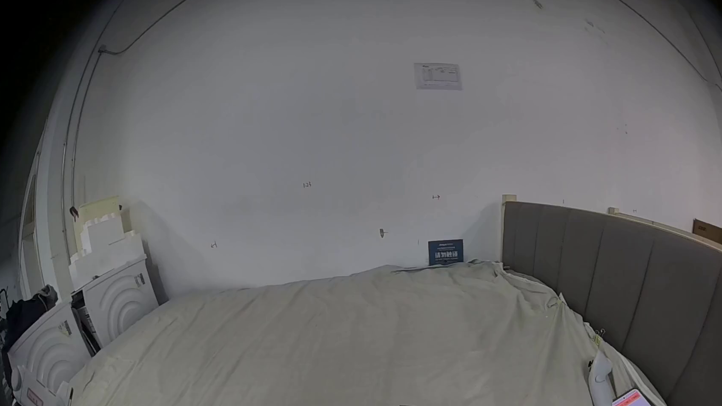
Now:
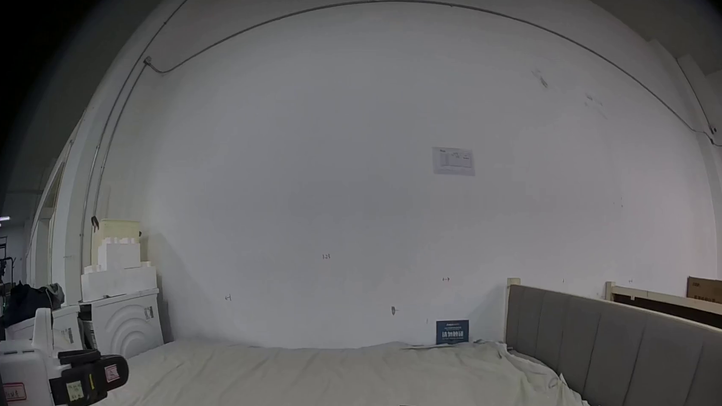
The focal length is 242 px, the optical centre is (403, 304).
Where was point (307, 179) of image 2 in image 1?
[280, 110]
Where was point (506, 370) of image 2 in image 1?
[502, 288]
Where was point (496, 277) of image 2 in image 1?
[489, 194]
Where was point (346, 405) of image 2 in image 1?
[331, 331]
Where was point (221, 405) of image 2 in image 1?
[209, 350]
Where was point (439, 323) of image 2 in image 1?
[431, 244]
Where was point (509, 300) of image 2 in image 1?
[505, 218]
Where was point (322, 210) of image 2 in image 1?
[298, 138]
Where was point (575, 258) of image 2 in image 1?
[575, 179]
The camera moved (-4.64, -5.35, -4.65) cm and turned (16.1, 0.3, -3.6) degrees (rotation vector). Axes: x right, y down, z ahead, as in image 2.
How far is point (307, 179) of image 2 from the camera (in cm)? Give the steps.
Same point in image 1: (280, 110)
Lens distortion: too large to triangulate
Estimated depth ≈ 111.6 cm
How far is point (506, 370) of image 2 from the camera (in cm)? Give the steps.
Same point in image 1: (502, 288)
Lens distortion: too large to triangulate
Estimated depth ≈ 80.3 cm
